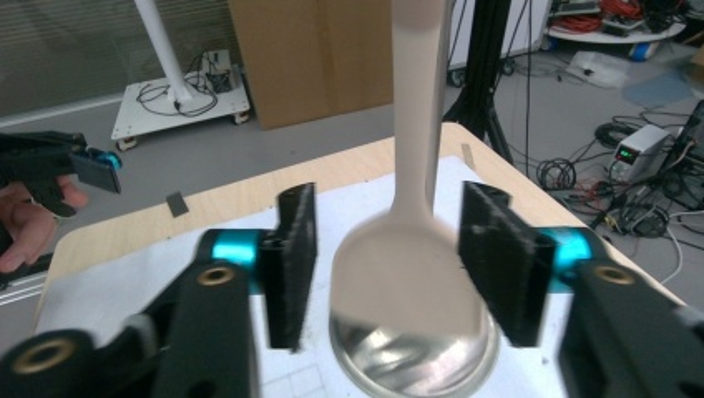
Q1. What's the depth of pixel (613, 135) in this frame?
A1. about 1.63 m

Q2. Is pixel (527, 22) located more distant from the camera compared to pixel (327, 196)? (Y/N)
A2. Y

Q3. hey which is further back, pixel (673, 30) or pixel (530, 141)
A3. pixel (673, 30)

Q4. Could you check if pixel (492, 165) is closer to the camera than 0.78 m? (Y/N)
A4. Y

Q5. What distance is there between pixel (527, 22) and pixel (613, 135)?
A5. about 0.85 m

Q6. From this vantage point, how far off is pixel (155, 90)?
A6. about 2.10 m

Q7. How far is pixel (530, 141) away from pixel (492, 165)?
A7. about 1.37 m

